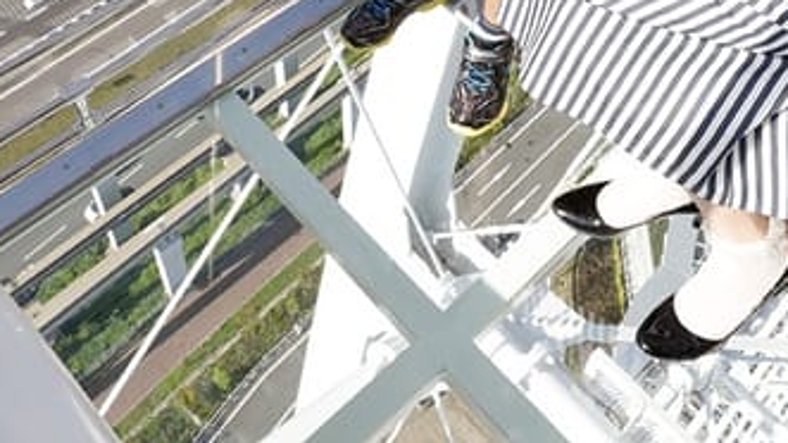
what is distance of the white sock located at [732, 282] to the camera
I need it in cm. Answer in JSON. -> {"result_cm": 169.8}
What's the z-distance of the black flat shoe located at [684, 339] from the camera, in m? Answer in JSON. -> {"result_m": 1.746}
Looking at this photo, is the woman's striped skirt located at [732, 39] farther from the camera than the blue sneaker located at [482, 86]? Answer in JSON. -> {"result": false}
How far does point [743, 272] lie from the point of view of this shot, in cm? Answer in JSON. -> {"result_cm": 168.8}
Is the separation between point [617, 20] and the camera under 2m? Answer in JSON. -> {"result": true}
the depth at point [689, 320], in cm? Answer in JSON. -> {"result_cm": 174.1}
